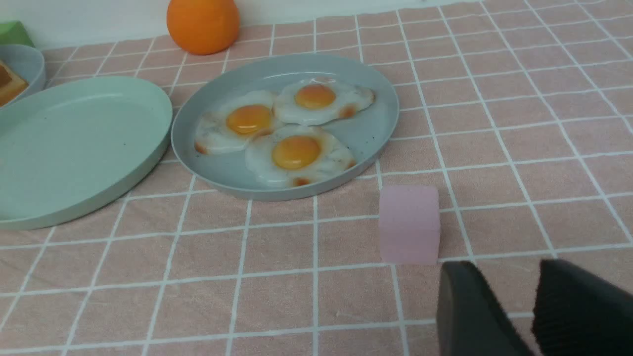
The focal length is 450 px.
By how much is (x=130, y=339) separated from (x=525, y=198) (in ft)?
0.85

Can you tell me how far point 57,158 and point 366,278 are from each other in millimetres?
288

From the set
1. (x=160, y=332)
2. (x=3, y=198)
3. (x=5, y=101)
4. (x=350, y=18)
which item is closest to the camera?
(x=160, y=332)

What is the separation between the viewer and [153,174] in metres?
0.36

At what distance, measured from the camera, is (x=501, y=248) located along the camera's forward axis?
0.895 ft

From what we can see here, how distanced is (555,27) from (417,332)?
1.201 feet

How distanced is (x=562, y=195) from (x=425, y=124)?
11.5 cm

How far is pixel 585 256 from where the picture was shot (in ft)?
0.86

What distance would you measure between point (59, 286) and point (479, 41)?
417 millimetres

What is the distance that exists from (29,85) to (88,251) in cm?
23.8

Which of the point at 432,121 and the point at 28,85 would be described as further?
the point at 28,85

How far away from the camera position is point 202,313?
26.4 centimetres

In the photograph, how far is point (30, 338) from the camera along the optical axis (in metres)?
0.26

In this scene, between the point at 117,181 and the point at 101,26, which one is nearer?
the point at 117,181

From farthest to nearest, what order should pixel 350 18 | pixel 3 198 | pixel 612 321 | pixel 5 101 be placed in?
pixel 350 18, pixel 5 101, pixel 3 198, pixel 612 321

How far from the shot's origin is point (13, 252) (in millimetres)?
315

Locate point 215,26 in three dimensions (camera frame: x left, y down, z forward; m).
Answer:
(0.115, -0.165, 0.466)

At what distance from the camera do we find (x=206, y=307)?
0.873 ft

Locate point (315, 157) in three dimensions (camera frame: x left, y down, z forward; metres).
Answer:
(0.008, -0.021, 0.334)

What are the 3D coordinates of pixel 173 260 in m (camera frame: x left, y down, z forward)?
(0.100, 0.049, 0.294)

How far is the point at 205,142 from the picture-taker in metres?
0.37

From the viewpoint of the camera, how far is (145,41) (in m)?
0.54

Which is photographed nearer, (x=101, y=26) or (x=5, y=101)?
(x=5, y=101)
